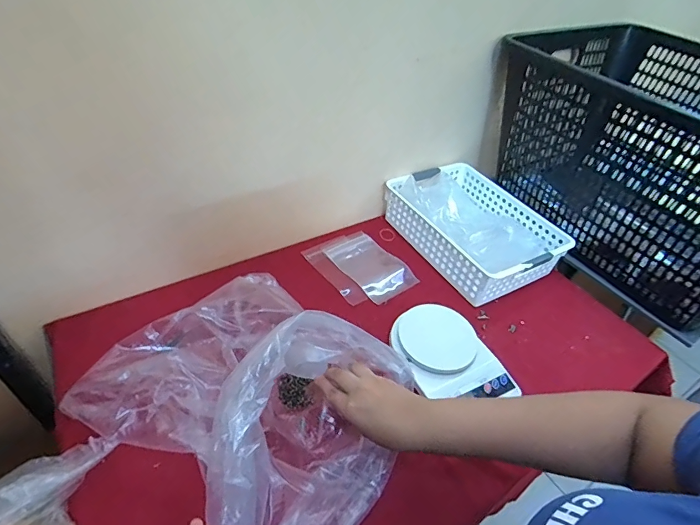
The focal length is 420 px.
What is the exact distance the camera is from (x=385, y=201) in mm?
835

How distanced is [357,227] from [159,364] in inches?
18.24

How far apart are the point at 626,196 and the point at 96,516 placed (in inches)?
32.36

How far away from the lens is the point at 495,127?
854 mm

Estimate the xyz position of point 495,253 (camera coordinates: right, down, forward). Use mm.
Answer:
(235, -15, 671)

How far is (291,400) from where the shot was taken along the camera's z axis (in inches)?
21.26

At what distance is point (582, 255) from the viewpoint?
77.8cm

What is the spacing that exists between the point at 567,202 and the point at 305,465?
2.071 feet

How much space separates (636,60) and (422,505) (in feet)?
3.556

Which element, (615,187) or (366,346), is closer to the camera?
(366,346)

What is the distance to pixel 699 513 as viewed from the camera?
0.222m

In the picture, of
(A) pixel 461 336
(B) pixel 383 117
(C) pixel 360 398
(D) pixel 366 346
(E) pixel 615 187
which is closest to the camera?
(C) pixel 360 398

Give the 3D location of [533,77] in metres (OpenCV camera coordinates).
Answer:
(0.319, -0.323, 0.726)

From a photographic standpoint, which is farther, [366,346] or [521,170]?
[521,170]

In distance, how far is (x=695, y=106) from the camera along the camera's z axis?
944 millimetres

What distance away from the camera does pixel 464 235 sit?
2.274 feet

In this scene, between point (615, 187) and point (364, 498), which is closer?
point (364, 498)

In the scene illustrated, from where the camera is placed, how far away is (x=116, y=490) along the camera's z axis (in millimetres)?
440

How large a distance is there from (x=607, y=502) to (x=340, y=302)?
0.460 m

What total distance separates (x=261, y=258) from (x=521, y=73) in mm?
569

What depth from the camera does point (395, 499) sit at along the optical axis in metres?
0.466

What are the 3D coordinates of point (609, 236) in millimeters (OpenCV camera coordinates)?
(444, -44, 711)

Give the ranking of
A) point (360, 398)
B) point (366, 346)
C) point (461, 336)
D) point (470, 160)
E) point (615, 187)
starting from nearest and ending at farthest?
point (360, 398) < point (366, 346) < point (461, 336) < point (615, 187) < point (470, 160)
